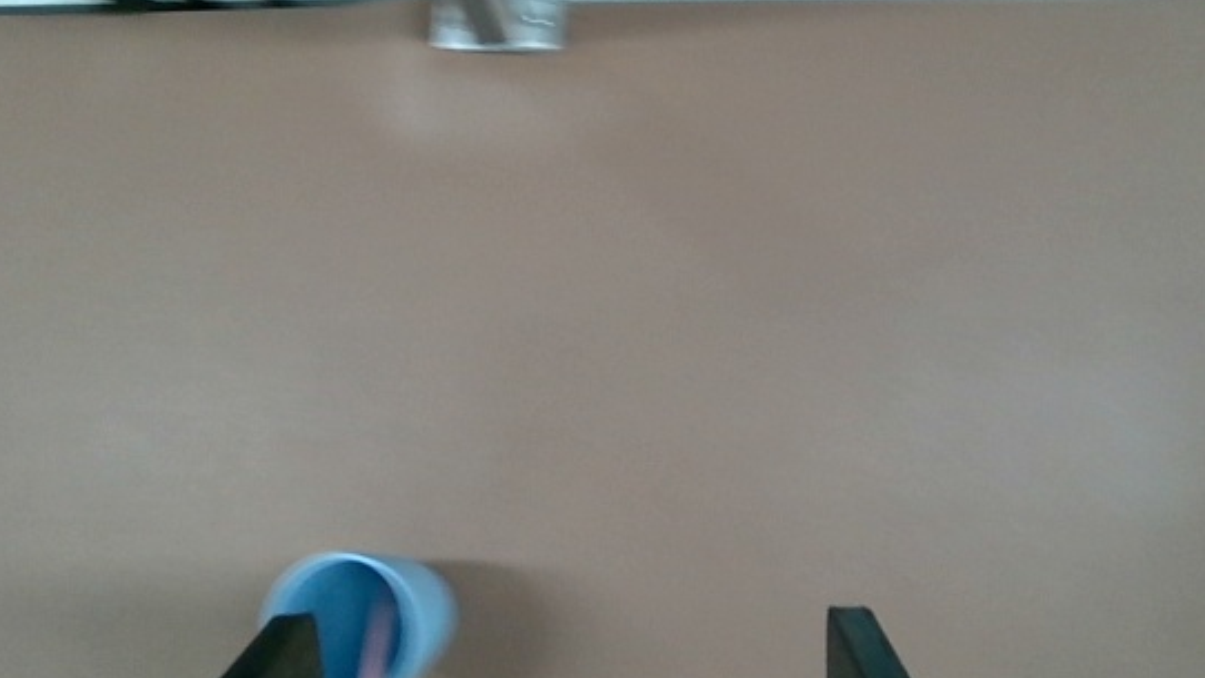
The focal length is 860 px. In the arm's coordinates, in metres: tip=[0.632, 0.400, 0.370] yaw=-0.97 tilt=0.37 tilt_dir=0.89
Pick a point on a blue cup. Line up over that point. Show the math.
Blue cup: pixel (339, 587)
Where the gripper would land: (680, 554)
Offset right in the picture ≈ -0.189 m
Offset up in the picture ≈ -0.014 m
Picture right, in the arm's axes = (cos(yaw), sin(yaw)) = (cos(-0.97), sin(-0.97)) = (0.565, -0.825)
Picture up, in the arm's axes = (-sin(yaw), cos(yaw)) = (0.825, 0.565)
Move = offset right × picture right + offset up × picture up = -0.189 × (0.565, -0.825) + (-0.014) × (0.825, 0.565) = (-0.118, 0.148) m
Target = tip + move = (0.632, 0.400) + (-0.118, 0.148) = (0.514, 0.548) m
Length of the move = √((-0.118)² + 0.148²) = 0.189 m
Lined up before the move (within 0.02 m)? 0.189 ≥ 0.02, so no
